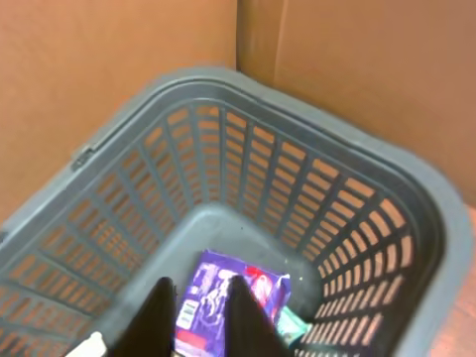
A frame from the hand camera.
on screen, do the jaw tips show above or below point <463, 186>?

Below.

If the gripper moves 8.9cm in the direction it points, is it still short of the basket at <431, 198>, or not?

Yes.

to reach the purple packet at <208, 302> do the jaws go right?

Yes.

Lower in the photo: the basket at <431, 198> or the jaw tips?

The jaw tips.

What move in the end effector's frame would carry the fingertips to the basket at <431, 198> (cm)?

Right: 17.8cm, down: 4.6cm, forward: 13.8cm.

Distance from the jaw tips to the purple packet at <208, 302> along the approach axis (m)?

0.223m.

